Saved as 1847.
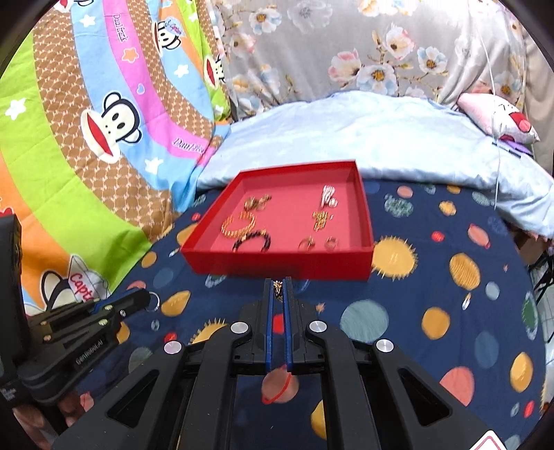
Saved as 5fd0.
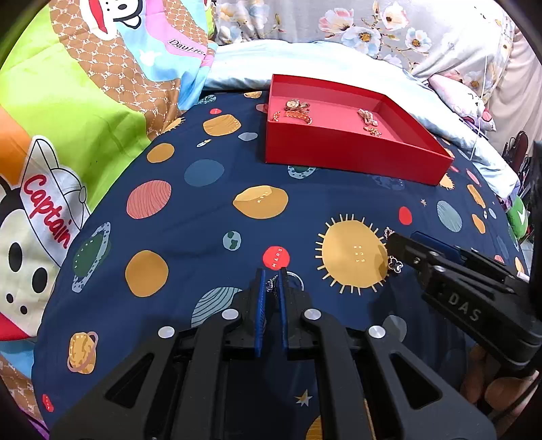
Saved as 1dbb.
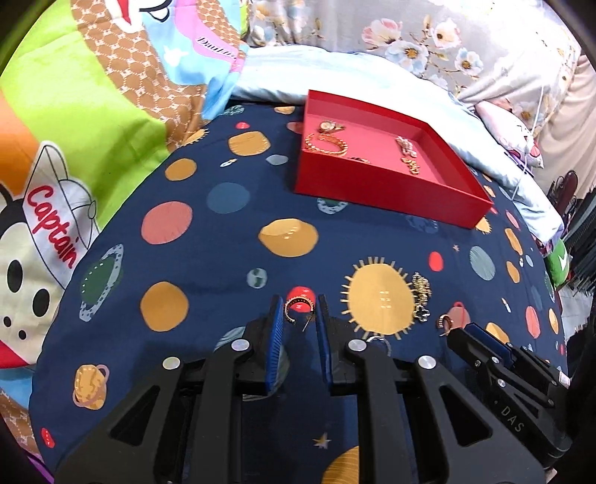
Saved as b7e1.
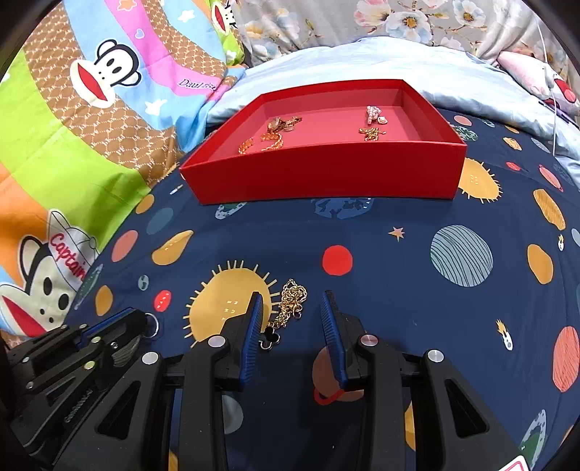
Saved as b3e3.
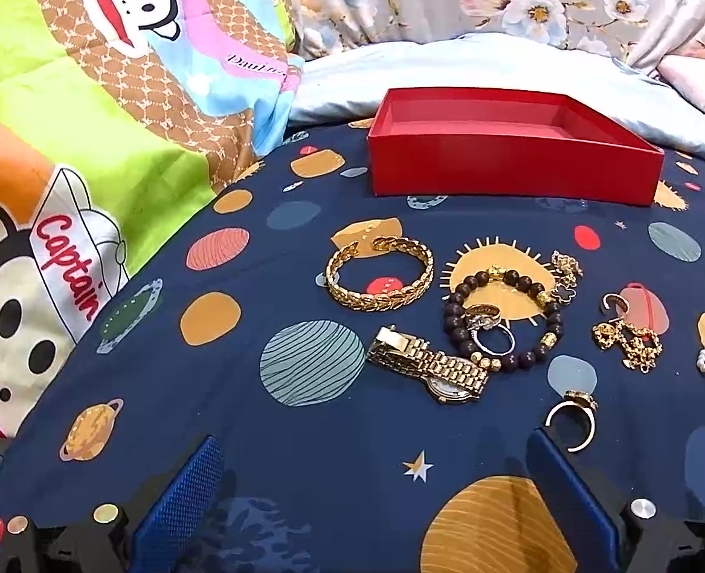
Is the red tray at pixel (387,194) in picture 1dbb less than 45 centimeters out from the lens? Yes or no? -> Yes.
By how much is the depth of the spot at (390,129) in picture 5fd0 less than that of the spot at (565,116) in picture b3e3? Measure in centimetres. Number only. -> 7.7
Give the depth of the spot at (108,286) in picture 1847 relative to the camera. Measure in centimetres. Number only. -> 30.9
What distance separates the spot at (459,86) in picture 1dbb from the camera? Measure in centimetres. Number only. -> 77.5
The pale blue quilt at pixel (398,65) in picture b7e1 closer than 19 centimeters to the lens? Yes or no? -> No.
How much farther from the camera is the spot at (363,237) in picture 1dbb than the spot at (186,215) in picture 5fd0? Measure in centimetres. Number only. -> 3.6
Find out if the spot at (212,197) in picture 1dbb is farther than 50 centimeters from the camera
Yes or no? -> No.
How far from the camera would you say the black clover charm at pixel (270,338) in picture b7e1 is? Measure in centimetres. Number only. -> 12.1
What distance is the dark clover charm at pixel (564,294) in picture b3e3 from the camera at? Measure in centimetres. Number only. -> 17.5
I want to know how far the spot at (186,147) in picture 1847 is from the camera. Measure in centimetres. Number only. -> 57.8
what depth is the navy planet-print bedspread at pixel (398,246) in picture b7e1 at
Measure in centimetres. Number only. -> 13.5
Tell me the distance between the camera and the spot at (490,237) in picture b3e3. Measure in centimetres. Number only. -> 22.3
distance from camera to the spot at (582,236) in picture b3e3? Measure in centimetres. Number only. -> 21.2
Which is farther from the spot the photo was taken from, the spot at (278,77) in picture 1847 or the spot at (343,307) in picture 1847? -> spot at (278,77) in picture 1847
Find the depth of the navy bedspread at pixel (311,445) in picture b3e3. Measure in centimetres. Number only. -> 13.1
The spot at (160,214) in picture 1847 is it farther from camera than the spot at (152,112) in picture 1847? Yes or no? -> No.
